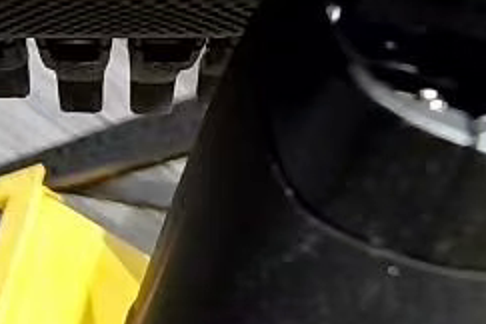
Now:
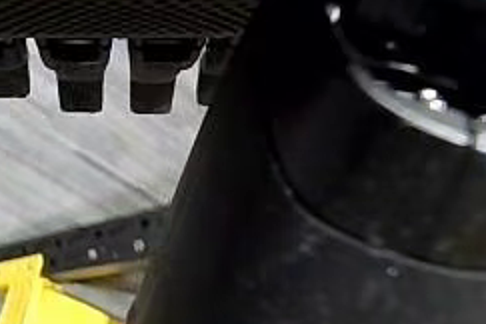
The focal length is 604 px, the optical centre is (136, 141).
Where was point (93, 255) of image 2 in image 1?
[94, 160]
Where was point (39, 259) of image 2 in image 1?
[40, 168]
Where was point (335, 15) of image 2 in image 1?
on the gripper
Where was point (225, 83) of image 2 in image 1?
on the gripper
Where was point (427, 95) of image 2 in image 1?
on the gripper
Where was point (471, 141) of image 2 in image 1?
on the gripper
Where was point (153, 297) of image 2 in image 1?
on the gripper
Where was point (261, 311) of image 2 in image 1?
on the gripper
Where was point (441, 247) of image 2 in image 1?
on the gripper
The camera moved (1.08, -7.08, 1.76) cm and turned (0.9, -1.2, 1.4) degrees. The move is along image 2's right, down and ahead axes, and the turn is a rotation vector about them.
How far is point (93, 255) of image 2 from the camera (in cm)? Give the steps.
Same point in image 1: (94, 160)
Lens distortion: small
With the camera's turn undone = (94, 160) rotated by (-0.9, 1.2, -1.4) degrees = (107, 170)
Disparity in y = 170 - 255 = -85 px
Pixels from centre = 170 - 141 = 29 px
Depth = (focal length * move down - pixels from centre * move ahead) / disparity = (604 * (-7.08) - 29 * 1.76) / (-85) = (-4276.32 - 51.04) / (-85) = -4327.36 / (-85) = 50.9 cm
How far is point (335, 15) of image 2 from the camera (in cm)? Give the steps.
Same point in image 1: it moves with the camera, so can't triangulate
Depth by eye ~ 6.0 cm
